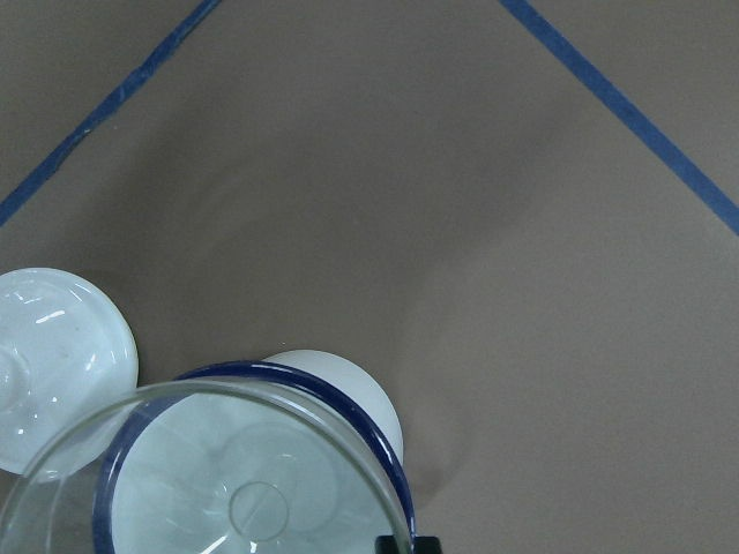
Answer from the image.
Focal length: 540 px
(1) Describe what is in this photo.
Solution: A plain brownish-grey surface is seen from above, with a few pieces of dishware gathered at the lower left. They include a shiny white dish, a clear rounded item and a white item with a dark blue rim. Strips of tape run across the upper corners of the surface.
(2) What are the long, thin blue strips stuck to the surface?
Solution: Blue tape
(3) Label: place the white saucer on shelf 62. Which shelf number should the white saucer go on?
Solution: Shelf 62
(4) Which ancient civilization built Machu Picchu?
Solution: The Inca
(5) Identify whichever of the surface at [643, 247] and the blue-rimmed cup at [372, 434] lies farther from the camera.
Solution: the surface at [643, 247]
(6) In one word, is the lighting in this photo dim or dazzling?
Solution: Dim
